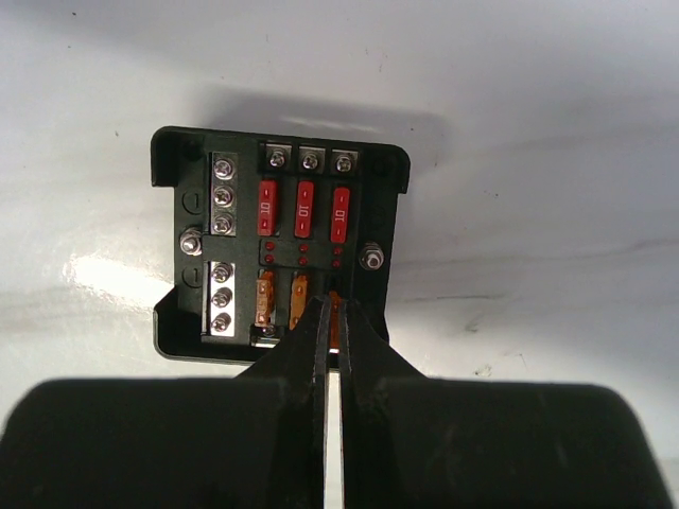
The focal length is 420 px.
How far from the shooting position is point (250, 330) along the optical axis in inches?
6.22

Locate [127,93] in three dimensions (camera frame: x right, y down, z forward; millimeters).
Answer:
(-86, -66, 166)

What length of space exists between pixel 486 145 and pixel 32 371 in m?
0.229

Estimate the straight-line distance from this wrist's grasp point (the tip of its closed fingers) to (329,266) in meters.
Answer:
0.015

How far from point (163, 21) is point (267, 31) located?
0.041 meters

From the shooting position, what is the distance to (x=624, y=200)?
17.5cm

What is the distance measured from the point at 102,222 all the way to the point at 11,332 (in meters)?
0.071

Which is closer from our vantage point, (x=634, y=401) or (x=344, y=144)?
(x=344, y=144)

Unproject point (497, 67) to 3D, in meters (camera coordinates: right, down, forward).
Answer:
(0.061, -0.075, 0.163)

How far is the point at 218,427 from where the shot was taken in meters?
0.031

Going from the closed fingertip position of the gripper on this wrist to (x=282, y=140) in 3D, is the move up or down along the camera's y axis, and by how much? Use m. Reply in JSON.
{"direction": "up", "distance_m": 0.057}

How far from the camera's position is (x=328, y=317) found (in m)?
0.122

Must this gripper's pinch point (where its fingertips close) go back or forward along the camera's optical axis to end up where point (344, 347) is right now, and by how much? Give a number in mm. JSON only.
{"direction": "back", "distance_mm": 51}

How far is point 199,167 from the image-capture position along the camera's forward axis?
0.482 ft

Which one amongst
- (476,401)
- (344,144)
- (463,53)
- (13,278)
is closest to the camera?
(476,401)

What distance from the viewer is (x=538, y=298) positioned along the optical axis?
18.5 centimetres

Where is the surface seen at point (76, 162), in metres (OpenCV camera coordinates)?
(-0.111, -0.039, 0.172)

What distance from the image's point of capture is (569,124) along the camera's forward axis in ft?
0.551

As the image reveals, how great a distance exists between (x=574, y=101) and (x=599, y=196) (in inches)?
1.62

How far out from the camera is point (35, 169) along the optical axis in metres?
0.173

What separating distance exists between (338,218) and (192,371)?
10.6 centimetres

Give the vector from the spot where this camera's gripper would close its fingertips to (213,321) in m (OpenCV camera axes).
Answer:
(-0.043, 0.006, 0.007)

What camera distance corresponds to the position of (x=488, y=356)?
7.52 inches

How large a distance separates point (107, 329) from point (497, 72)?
0.658 feet

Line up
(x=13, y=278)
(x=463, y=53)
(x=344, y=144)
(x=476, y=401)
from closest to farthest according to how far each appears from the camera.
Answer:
(x=476, y=401), (x=344, y=144), (x=463, y=53), (x=13, y=278)

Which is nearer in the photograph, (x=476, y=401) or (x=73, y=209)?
(x=476, y=401)

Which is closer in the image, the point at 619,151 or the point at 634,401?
the point at 619,151
